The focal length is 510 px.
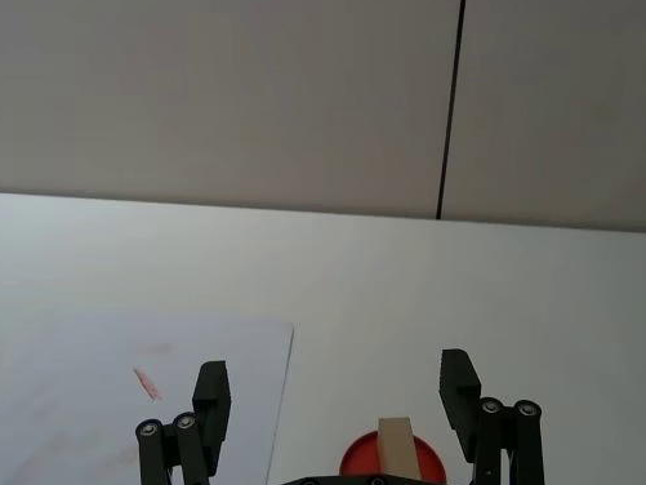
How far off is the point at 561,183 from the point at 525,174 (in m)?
0.036

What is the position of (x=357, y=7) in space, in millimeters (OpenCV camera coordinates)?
(29, -198, 424)

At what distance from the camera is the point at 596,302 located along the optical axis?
1.437ft

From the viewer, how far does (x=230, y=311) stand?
435 millimetres

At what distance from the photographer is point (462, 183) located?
50.9 cm

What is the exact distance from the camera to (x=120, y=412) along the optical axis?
35.6 cm

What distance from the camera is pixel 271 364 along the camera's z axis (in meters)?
0.390

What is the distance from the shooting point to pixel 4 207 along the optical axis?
566mm

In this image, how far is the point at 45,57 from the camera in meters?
0.493

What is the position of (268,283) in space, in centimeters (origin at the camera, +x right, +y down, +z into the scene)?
(-4.9, 3.7, 46.2)

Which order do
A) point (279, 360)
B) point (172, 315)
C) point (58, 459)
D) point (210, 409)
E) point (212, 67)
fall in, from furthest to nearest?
point (212, 67), point (172, 315), point (279, 360), point (58, 459), point (210, 409)

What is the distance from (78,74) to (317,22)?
247 millimetres

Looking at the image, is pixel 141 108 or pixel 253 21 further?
pixel 141 108

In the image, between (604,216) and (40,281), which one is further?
(604,216)

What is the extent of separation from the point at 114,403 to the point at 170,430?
0.246 meters

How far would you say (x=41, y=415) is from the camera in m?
0.354

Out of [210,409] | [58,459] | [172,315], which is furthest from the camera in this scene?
[172,315]

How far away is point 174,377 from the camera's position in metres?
0.381

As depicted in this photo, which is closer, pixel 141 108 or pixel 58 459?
pixel 58 459

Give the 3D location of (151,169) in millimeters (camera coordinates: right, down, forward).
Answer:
(-188, -80, 554)

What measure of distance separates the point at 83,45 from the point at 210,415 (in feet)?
1.469

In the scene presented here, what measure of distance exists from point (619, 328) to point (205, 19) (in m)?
0.440
